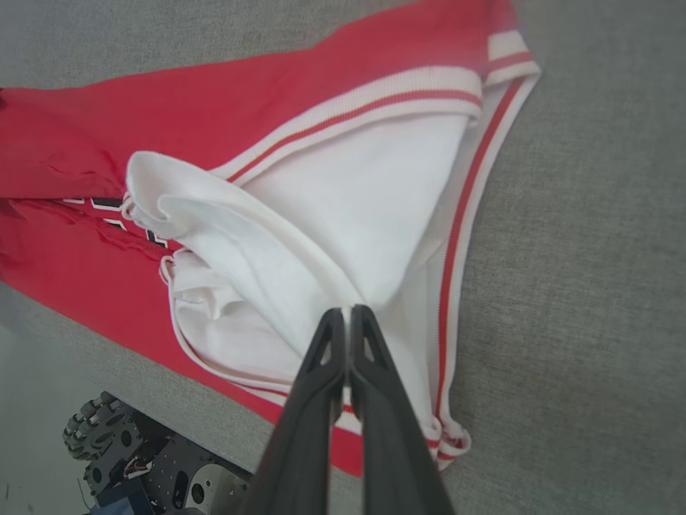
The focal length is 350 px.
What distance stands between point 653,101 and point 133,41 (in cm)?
31.6

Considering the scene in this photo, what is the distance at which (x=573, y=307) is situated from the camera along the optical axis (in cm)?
13.1

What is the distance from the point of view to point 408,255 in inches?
5.13

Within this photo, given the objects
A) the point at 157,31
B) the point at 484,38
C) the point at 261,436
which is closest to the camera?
the point at 484,38

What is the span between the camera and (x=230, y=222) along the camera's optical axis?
0.464 feet

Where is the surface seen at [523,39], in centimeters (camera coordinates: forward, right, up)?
(15.1, 7.5, 9.0)

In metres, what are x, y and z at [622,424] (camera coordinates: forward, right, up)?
(0.120, 0.101, -0.060)

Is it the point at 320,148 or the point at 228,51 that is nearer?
the point at 320,148

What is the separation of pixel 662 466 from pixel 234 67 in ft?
0.875

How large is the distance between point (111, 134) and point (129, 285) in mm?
99

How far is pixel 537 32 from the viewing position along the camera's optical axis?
0.492ft

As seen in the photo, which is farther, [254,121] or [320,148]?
[254,121]

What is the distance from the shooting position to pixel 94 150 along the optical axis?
0.789 feet

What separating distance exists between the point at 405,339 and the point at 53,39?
0.421 m

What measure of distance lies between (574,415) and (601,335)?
3.2cm

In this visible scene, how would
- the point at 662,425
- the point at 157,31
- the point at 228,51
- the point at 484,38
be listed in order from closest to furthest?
the point at 662,425, the point at 484,38, the point at 228,51, the point at 157,31

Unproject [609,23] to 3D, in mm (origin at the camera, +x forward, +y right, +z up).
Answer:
(141, 105, 92)

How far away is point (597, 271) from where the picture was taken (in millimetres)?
129

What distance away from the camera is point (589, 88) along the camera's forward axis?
0.140 meters

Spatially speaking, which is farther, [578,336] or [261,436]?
[261,436]

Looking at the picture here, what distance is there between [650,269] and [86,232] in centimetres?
31.3

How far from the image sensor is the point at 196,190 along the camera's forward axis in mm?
149

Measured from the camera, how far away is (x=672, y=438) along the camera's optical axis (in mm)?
114
